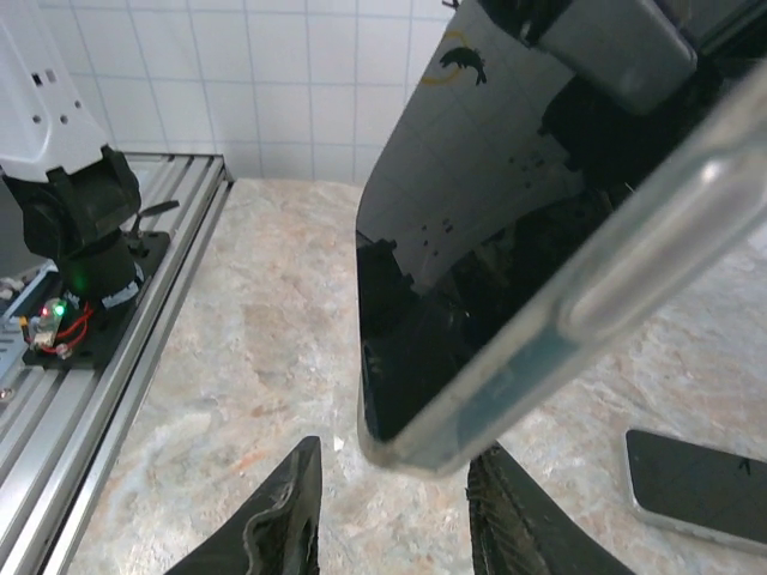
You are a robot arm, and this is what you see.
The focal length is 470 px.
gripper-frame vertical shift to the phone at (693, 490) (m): 0.208 down
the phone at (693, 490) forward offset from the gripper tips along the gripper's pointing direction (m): 0.172
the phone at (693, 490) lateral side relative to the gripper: right
